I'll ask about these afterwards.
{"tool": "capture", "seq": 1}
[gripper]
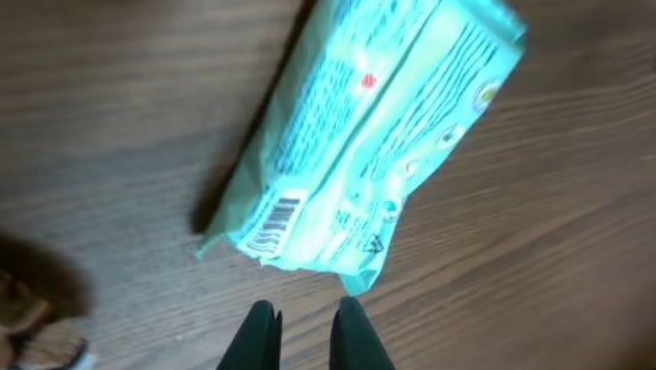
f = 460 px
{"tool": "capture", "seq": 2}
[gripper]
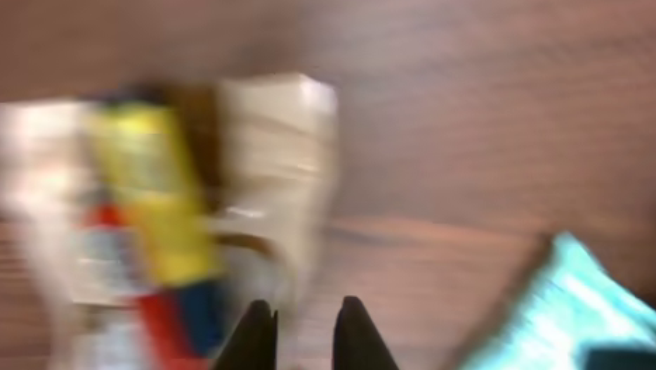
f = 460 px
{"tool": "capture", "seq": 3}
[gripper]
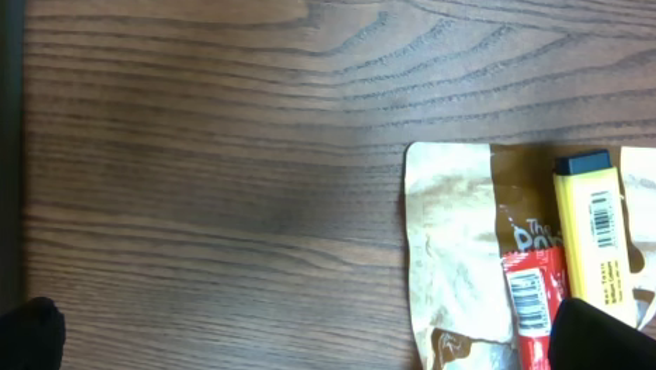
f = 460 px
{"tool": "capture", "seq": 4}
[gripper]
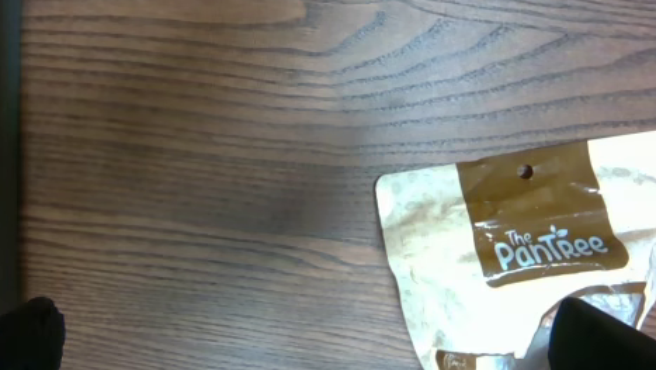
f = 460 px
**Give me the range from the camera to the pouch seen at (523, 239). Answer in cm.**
25.9 cm

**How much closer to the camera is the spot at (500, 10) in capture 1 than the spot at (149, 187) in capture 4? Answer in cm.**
9.9 cm

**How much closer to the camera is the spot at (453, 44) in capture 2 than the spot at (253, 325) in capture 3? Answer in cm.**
4.4 cm

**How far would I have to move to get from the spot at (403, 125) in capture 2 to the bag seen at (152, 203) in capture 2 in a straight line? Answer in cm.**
12.4 cm

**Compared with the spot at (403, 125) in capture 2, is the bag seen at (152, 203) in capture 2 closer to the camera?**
yes

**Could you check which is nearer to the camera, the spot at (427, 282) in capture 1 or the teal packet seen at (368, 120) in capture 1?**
the teal packet seen at (368, 120) in capture 1

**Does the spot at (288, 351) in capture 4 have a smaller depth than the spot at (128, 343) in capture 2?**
no

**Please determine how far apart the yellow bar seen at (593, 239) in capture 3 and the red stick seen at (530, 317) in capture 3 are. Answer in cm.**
4.7 cm

